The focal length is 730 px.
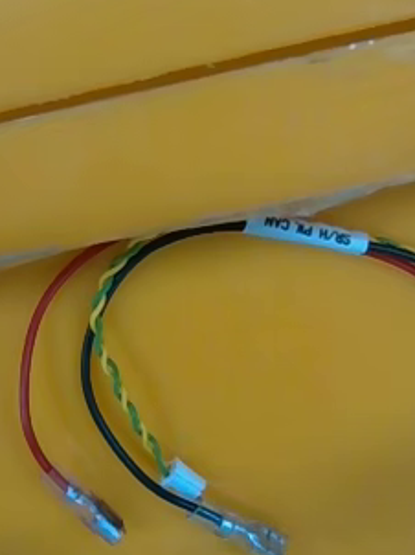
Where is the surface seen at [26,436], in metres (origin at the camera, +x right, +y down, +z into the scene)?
(-0.037, 0.032, 0.146)

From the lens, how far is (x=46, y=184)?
0.078 m

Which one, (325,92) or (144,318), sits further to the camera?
(144,318)

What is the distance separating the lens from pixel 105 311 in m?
0.147

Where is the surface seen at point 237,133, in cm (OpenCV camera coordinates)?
(0.3, -1.5, 7.8)

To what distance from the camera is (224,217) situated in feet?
0.266

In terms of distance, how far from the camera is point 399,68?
0.077 meters

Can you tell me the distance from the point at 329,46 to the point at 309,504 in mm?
109

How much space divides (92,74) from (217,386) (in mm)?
88

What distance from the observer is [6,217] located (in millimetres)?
79

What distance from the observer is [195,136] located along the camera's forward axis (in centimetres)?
7.8

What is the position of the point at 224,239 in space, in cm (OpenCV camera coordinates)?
(0.3, -0.7, 14.5)

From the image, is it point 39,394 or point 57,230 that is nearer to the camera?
point 57,230

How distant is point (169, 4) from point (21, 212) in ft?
0.089

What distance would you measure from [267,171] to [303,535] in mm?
105

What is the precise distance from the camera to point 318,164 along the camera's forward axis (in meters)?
0.079

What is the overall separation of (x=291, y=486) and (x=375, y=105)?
0.329 ft

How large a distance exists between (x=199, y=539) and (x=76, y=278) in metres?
0.063

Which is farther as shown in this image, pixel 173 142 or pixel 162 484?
pixel 162 484

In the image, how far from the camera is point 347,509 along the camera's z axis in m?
0.158

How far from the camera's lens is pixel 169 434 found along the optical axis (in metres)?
0.153
